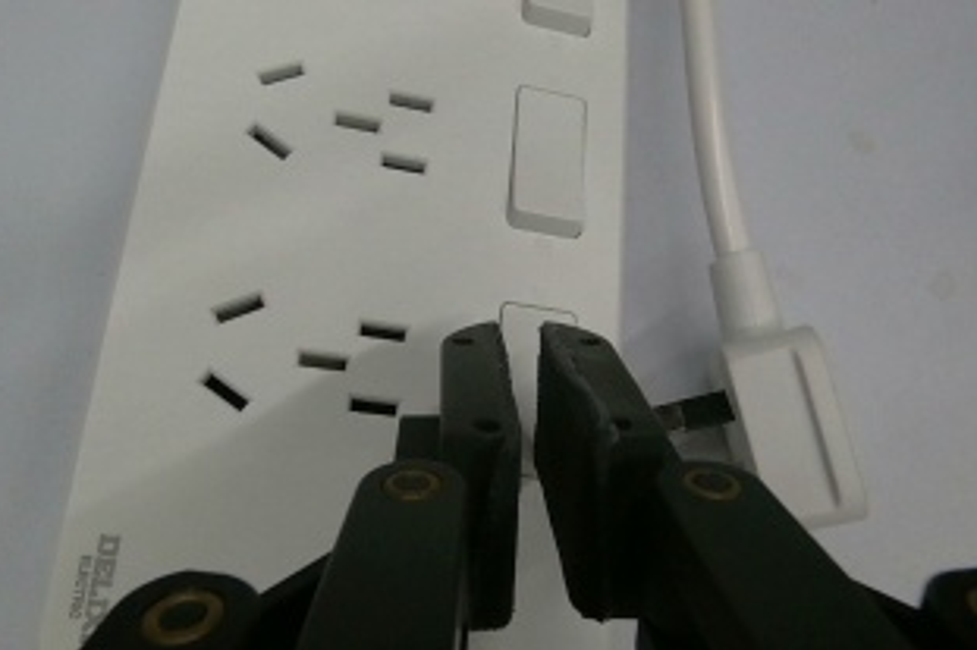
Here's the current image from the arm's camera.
the switch at column 545, row 205 width, estimated (centimeters): 1.3
